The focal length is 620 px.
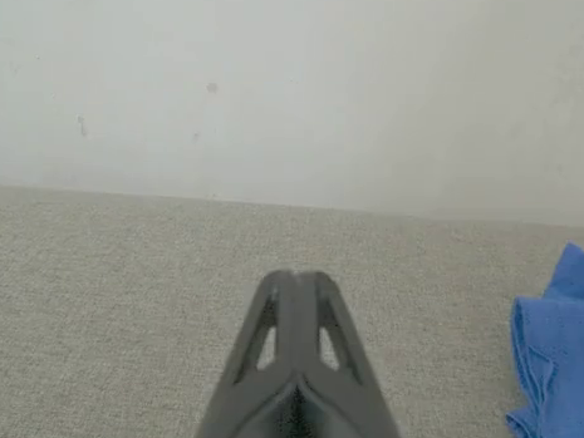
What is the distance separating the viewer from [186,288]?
353 millimetres

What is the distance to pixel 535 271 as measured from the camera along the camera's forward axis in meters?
0.397

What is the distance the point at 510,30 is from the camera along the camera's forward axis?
0.492 meters

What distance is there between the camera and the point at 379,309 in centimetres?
34.6

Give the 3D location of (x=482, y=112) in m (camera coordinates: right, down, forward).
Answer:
(0.164, -0.093, 0.531)

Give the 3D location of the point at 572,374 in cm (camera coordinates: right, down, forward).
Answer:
(12.5, 6.9, 27.5)

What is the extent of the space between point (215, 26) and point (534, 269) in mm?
313

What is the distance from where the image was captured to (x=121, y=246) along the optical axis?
388 millimetres

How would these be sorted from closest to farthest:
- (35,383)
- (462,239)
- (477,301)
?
(35,383) < (477,301) < (462,239)

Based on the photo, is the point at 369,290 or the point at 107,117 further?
the point at 107,117

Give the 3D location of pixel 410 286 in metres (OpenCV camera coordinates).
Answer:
(0.070, 0.040, 0.368)

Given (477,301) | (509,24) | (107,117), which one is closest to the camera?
(477,301)

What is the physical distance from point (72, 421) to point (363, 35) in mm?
368

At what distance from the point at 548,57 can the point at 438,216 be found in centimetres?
17.3

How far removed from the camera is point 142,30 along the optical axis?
518 mm

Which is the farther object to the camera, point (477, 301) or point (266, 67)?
point (266, 67)

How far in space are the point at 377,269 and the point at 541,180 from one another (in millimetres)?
259

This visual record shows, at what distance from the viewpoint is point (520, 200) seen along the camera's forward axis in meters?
0.576

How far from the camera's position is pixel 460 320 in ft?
1.124

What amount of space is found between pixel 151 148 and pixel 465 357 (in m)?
0.368

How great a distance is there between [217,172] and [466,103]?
23.4 cm

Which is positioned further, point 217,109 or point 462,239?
point 217,109

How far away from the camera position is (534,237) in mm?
439
